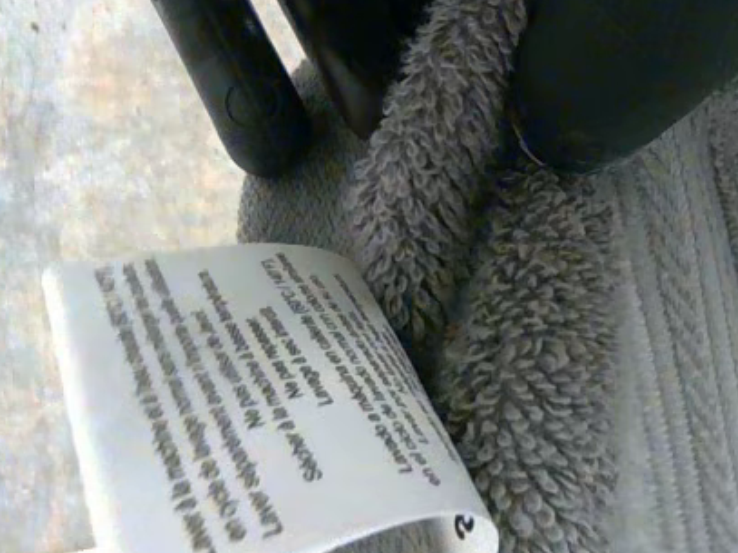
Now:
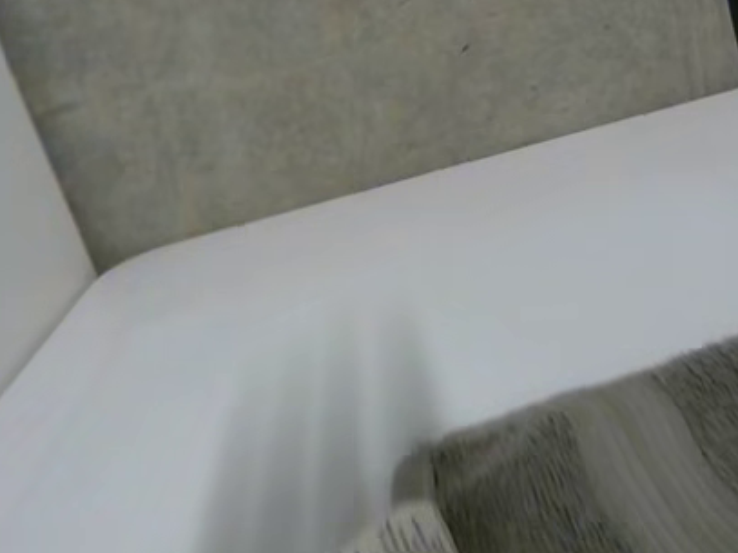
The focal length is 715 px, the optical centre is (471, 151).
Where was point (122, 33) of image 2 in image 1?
[31, 355]
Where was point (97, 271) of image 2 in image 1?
out of view
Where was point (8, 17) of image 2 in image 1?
out of view
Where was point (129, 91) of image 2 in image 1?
[25, 408]
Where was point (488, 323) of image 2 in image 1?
out of view
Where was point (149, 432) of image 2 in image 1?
out of view
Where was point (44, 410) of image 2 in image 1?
out of view
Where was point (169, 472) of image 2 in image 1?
out of view
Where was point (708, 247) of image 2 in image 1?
out of view
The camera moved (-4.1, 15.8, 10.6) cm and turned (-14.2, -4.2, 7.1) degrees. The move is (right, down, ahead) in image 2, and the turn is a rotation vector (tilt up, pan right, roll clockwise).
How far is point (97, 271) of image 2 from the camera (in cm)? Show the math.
In image 1: out of view, so can't triangulate
Estimated depth: about 61.7 cm
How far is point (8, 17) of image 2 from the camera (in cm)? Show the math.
In image 1: out of view, so can't triangulate
Estimated depth: about 55.8 cm
